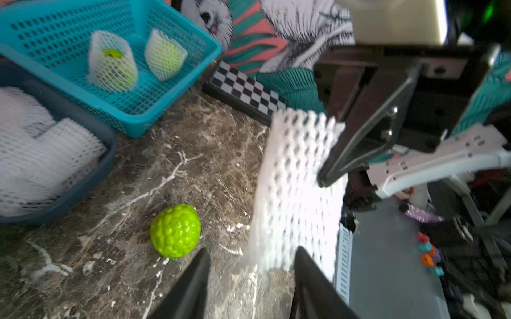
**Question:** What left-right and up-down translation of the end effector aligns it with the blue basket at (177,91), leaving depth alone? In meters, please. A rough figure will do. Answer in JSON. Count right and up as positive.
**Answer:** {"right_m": -0.14, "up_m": 0.03}

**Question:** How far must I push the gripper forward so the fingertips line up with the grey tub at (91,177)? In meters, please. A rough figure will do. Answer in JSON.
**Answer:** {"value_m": 0.16}

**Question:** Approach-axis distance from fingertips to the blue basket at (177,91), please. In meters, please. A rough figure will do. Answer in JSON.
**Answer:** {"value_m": 0.29}

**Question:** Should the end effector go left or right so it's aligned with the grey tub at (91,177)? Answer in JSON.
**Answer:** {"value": "left"}

